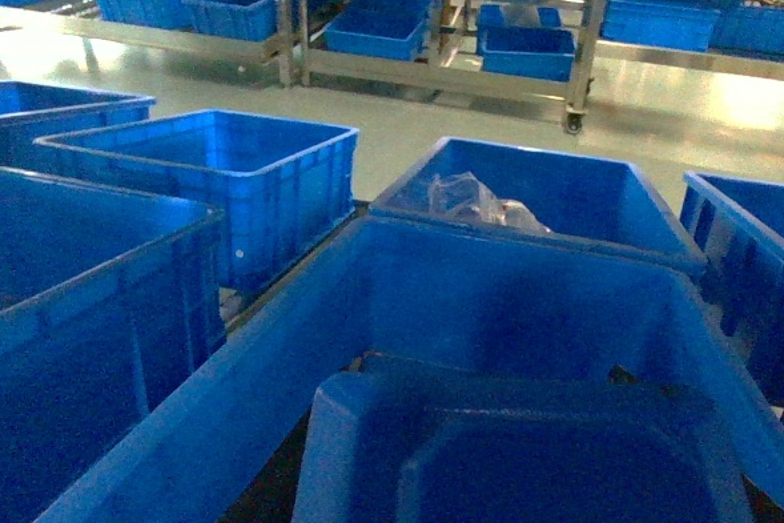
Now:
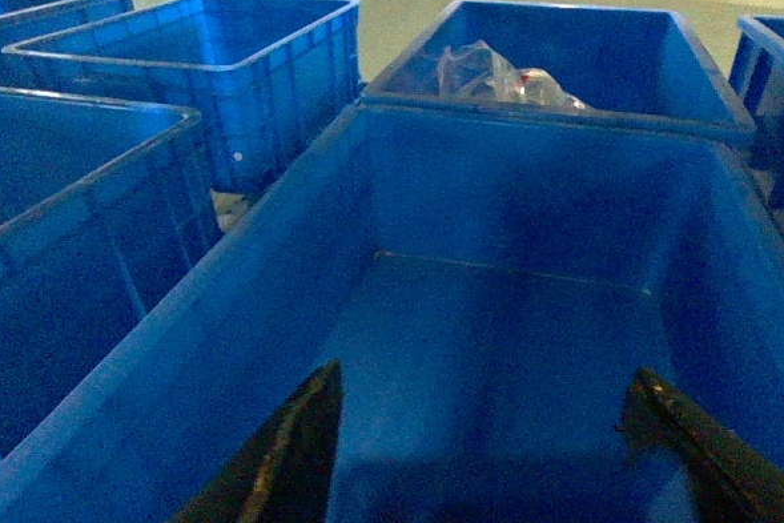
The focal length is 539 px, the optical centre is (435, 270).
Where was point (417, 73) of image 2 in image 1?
[411, 195]
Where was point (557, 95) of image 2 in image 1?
[532, 223]
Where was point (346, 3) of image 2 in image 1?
[347, 130]
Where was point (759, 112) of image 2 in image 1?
[706, 251]
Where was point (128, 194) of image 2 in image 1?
[152, 276]
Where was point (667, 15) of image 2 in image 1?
[625, 165]
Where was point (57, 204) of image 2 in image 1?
[94, 277]
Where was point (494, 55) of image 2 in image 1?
[480, 185]
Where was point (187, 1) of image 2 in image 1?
[200, 116]
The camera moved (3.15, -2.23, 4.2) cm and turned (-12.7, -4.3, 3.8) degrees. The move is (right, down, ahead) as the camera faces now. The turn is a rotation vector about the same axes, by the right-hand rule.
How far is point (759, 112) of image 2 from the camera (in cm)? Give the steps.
Same point in image 1: (706, 251)
Lens distortion: small
Corrected for the turn = (706, 251) rotated by (12.7, 4.3, -3.8) degrees = (764, 104)
Disparity in y = 104 − 112 = -8 px, too small to triangulate
Estimated depth ≈ 70.8 cm
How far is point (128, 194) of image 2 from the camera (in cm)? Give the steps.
Same point in image 1: (152, 276)
Lens distortion: small
Corrected for the turn = (152, 276) rotated by (12.7, 4.3, -3.8) degrees = (194, 174)
Disparity in x = 194 − 128 = 66 px
Pixels from centre = 194 − 435 = -241 px
Depth = (focal length × move right − pixels from centre × move ahead) ÷ disparity = (539 × 3.15 − (-241) × 4.2) ÷ 66 = (1697.85 − (-1012.2)) ÷ 66 = 2710.05 ÷ 66 = 41.1 cm
